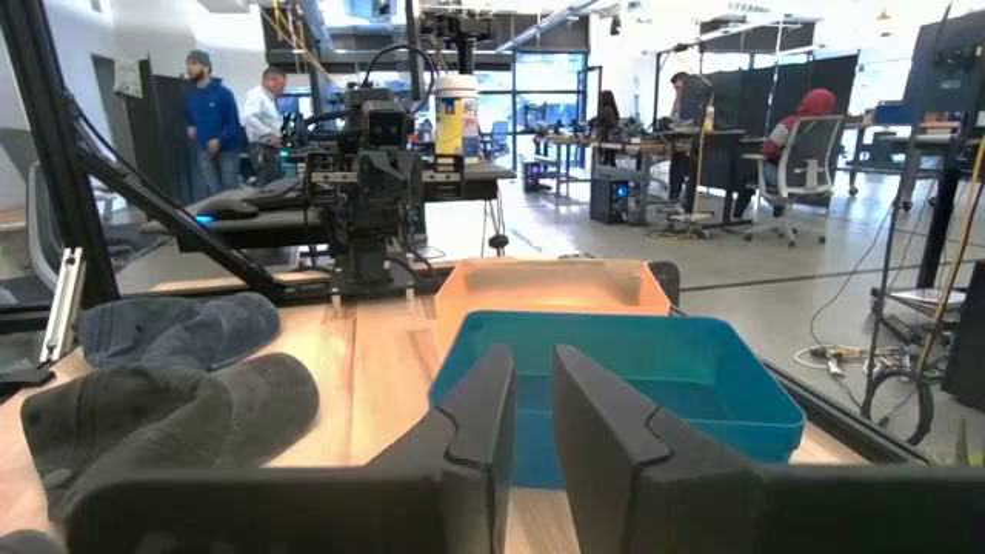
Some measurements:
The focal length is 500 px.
Prompt: Would a 22 centimeters advance of the TCP along its approach vector fall short of the blue bin at (x=682, y=359)?
Response: yes

Prompt: If the gripper were to line up with the blue bin at (x=682, y=359), would it shift left or right?
Response: right

